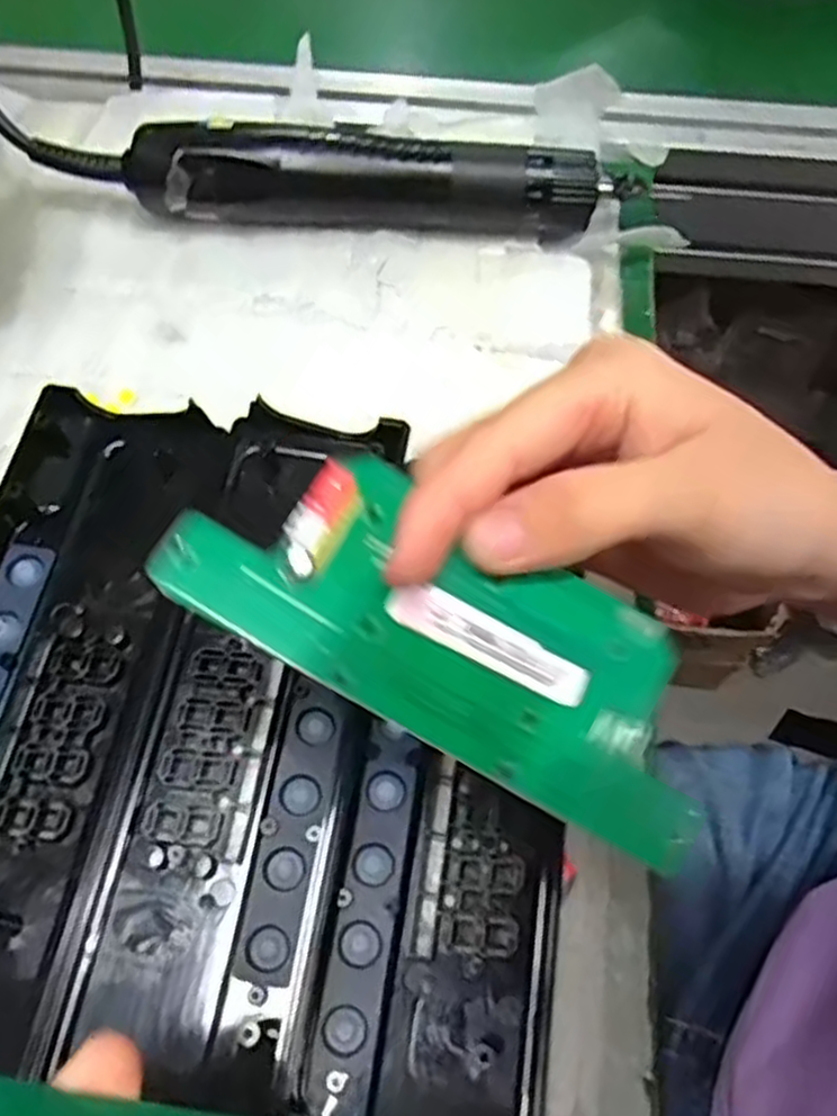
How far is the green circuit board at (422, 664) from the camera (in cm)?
20.0
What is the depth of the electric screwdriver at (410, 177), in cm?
37.2
